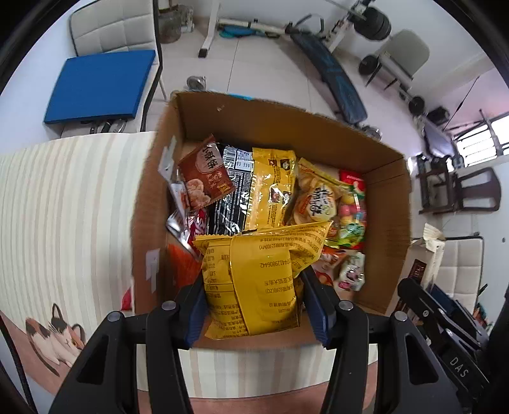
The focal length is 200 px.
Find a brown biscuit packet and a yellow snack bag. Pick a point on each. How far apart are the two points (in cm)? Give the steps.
Brown biscuit packet: at (204, 173), depth ≈ 22.4 cm
Yellow snack bag: at (273, 183), depth ≈ 24.4 cm
Difference in the image plane ≈ 8.4 cm
Depth difference = 24.4 - 22.4 = 2.0 cm
Distance = sqrt(difference in the image plane^2 + depth difference^2) = sqrt(8.4^2 + 2.0^2) = 8.6 cm
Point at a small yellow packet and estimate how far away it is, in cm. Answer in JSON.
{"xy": [253, 291], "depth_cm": 8.6}
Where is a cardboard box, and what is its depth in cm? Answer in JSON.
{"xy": [193, 115], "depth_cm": 20.1}
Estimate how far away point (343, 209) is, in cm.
26.2
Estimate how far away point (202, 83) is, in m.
0.937
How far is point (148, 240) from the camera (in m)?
0.173
